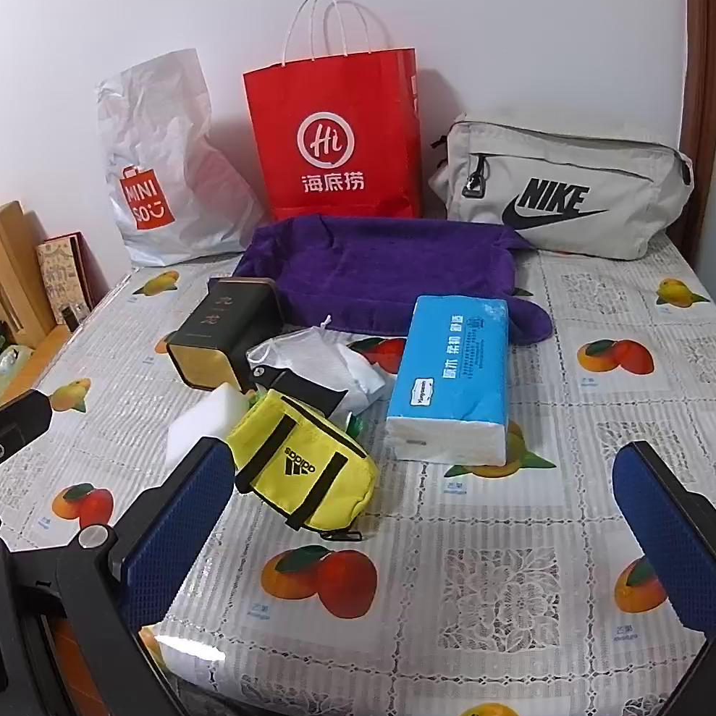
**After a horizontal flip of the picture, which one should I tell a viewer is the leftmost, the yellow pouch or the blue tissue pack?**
the blue tissue pack

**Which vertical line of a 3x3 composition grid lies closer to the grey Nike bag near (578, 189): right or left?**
right

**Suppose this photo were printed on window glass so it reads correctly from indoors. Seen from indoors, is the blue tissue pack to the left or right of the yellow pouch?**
right

